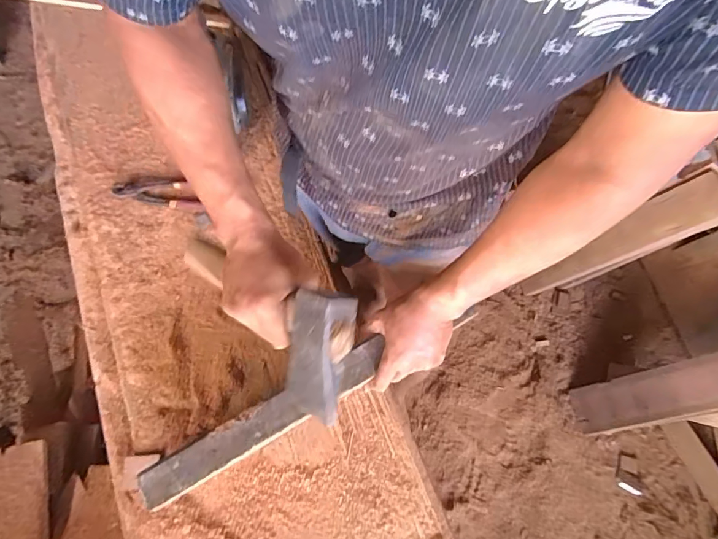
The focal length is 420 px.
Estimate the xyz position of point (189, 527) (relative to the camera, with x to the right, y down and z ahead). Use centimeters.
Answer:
(-22.8, 34.5, 56.7)

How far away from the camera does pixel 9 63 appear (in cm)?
178.1

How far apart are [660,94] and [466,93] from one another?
11.7cm

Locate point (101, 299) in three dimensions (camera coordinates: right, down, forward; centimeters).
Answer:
(-41.5, 4.9, 68.1)

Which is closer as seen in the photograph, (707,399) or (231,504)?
(231,504)

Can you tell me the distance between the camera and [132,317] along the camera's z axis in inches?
25.90

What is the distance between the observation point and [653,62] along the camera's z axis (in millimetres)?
253

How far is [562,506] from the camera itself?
1.170m

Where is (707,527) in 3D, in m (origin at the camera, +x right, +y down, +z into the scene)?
(0.952, 0.704, 1.152)

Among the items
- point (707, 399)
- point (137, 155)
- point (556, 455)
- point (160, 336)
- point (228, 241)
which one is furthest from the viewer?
point (556, 455)

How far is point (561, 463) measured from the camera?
1232mm

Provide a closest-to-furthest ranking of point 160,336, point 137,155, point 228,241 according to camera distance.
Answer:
1. point 228,241
2. point 160,336
3. point 137,155

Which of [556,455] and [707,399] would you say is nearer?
[707,399]

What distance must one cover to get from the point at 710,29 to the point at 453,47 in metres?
0.129

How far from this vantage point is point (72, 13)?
825 mm

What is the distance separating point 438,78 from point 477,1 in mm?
55

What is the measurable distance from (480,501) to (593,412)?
0.412m

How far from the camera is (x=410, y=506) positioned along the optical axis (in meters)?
0.601

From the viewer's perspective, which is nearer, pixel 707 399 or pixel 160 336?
pixel 160 336

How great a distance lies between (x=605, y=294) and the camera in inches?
55.10

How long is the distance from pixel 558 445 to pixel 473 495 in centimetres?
29.0

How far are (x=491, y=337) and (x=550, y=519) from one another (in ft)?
1.679

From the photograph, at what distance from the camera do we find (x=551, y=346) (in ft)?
4.388
